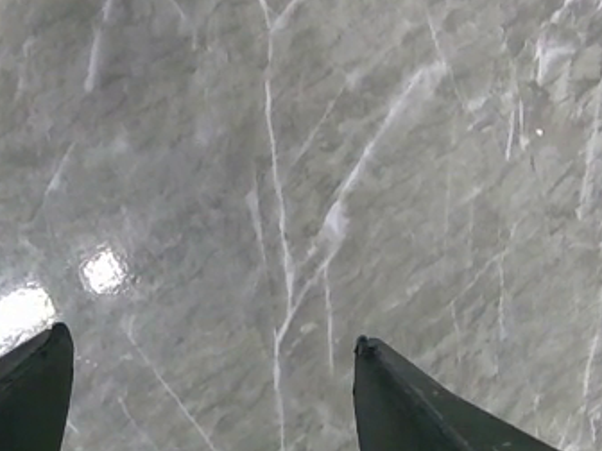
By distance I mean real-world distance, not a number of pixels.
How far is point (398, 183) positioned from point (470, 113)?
5.0 cm

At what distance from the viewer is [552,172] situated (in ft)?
1.272

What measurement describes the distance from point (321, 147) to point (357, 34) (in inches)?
2.08

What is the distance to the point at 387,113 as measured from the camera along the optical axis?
342 millimetres

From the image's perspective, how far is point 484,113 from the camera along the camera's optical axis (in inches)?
14.28

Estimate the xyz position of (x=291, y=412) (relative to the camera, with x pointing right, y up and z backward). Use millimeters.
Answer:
(-5, -97, -361)

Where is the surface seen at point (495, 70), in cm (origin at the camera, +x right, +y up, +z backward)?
(9.5, 7.6, -35.9)

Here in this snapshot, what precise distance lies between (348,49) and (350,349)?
150mm

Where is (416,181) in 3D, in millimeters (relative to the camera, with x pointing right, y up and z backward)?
(57, 21, -357)

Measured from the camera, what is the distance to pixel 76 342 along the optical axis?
30.8 cm

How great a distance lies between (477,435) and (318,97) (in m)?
0.249

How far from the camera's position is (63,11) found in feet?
0.905

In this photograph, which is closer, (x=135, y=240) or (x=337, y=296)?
(x=135, y=240)

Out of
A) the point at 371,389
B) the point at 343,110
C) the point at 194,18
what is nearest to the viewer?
the point at 371,389

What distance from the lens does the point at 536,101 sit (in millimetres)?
373

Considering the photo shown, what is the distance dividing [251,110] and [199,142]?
0.090 feet

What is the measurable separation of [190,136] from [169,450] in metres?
0.155

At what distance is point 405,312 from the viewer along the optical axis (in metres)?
0.373

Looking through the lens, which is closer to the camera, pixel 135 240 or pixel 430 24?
pixel 135 240

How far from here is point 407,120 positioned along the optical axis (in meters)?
0.347

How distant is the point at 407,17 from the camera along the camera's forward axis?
1.095 ft

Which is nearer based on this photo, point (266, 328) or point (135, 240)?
point (135, 240)

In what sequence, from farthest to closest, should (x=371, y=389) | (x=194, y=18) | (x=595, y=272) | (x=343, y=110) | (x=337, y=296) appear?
(x=595, y=272) → (x=337, y=296) → (x=343, y=110) → (x=194, y=18) → (x=371, y=389)
